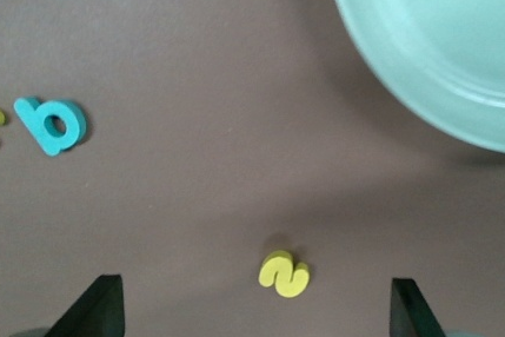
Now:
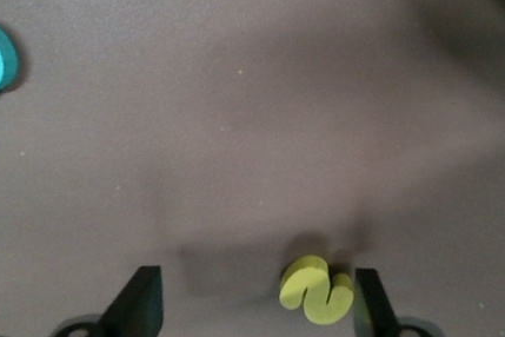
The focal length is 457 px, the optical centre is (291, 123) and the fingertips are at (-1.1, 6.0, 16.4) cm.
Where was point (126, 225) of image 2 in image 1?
[155, 232]
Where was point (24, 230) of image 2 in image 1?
[86, 237]
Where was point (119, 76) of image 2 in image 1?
[150, 133]
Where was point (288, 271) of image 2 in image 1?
[265, 261]
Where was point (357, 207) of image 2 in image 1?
[308, 216]
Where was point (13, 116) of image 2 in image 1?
[82, 160]
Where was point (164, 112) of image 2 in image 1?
[180, 156]
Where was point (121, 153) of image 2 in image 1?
[152, 183]
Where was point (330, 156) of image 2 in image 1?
[288, 182]
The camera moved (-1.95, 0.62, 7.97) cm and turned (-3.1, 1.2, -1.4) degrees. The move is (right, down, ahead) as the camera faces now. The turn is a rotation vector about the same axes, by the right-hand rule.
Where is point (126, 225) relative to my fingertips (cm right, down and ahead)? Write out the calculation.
Match in image 1: (155, 232)
Lens distortion: small
Corrected for the turn = (155, 232) rotated by (3.1, -1.2, 1.4) degrees = (144, 203)
Shift in y = 203 − 225 = -22 px
Pixels from centre = 203 − 123 = 80 px
Depth = (focal length × move down − pixels from centre × move ahead) ÷ shift = (457 × 0.62 − 80 × 7.97) ÷ (-22) = (283.34 − 637.6) ÷ (-22) = -354.26 ÷ (-22) = 16.1 cm
Right of the camera = (x − centre x) × depth ÷ focal length = (126 − 291) × 16.1 ÷ 457 = -5.8 cm
Down from the camera = (y − centre y) × depth ÷ focal length = (225 − 123) × 16.1 ÷ 457 = 3.6 cm
From the fingertips = (right, down, depth) − fingertips = (-5.8, 3.6, 16.1) − (-1.1, 6.0, 16.4) = (-4.7, -2.4, -0.3) cm
If I closed now, would that point be between the fingertips? no
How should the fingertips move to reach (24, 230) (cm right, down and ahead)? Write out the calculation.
Match in image 1: (86, 237)
Lens distortion: small
Corrected for the turn = (86, 237) rotated by (3.1, -1.2, 1.4) degrees = (74, 207)
Shift in x = 74 − 24 = 50 px
Pixels from centre = 74 − 291 = -217 px
Depth = (focal length × move right − pixels from centre × move ahead) ÷ shift = (457 × (-1.95) − (-217) × 7.97) ÷ 50 = (-891.15 − (-1729.49)) ÷ 50 = 838.34 ÷ 50 = 16.8 cm
Right of the camera = (x − centre x) × depth ÷ focal length = (24 − 291) × 16.8 ÷ 457 = -9.8 cm
Down from the camera = (y − centre y) × depth ÷ focal length = (230 − 123) × 16.8 ÷ 457 = 3.9 cm
From the fingertips = (right, down, depth) − fingertips = (-9.8, 3.9, 16.8) − (-1.1, 6.0, 16.4) = (-8.7, -2.1, 0.4) cm
If I closed now, would that point be between the fingertips? no
